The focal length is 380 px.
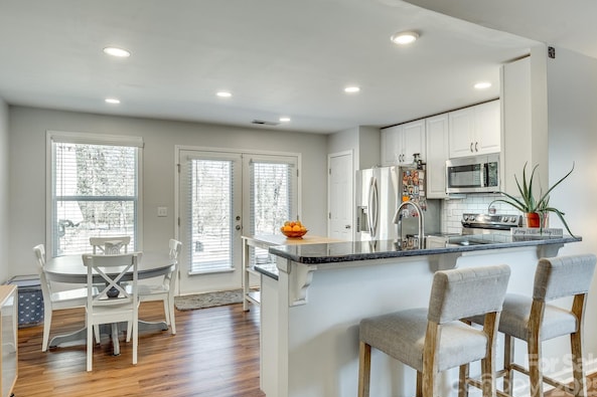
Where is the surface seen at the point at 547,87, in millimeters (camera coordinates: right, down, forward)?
(1643, -731, 2463)

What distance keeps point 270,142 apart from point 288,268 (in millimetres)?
4097

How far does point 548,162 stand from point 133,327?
320 centimetres

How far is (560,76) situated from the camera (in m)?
2.54

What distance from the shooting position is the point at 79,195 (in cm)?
456

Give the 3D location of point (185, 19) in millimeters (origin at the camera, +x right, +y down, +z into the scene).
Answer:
(-633, -1008, 2138)

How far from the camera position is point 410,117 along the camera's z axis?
464 cm

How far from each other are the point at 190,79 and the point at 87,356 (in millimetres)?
2377

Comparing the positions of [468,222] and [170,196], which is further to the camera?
[170,196]

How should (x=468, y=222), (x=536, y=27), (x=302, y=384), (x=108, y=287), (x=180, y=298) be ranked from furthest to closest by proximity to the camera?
(x=180, y=298), (x=468, y=222), (x=108, y=287), (x=536, y=27), (x=302, y=384)

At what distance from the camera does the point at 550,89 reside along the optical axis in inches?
97.5

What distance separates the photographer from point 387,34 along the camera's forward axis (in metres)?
2.30

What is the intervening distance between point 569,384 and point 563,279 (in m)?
1.28

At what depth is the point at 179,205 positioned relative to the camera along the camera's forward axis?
5.05 m

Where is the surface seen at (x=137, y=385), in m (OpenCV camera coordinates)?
(-1.10, 1.28, 2.61)

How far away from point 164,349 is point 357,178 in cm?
319

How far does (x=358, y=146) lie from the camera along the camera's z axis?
5.24m

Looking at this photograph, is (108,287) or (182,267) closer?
(108,287)

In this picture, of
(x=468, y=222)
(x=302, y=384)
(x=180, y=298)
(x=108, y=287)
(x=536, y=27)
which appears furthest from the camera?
(x=180, y=298)

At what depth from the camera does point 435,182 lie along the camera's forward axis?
14.8ft

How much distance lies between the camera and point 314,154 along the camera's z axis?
5930 mm

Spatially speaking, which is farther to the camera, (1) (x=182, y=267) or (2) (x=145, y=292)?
(1) (x=182, y=267)

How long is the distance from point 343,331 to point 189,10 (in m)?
1.85
